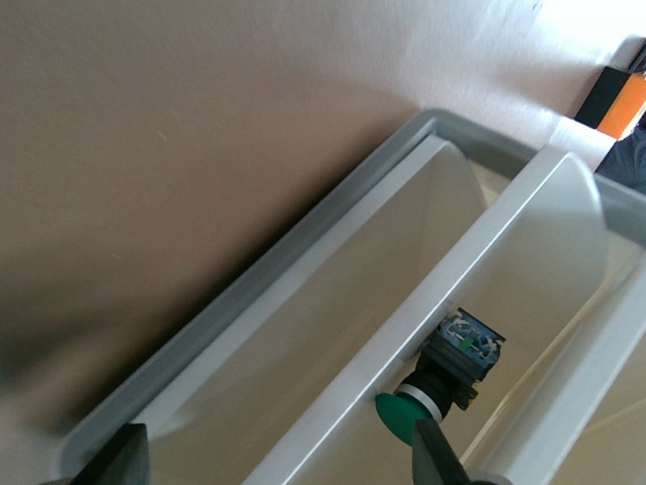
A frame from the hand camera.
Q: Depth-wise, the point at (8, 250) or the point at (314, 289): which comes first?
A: Pretty sure it's the point at (8, 250).
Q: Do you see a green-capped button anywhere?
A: yes
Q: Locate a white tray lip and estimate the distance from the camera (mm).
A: (400, 349), 179 millimetres
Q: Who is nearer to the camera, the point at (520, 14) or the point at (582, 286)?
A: Should be the point at (582, 286).
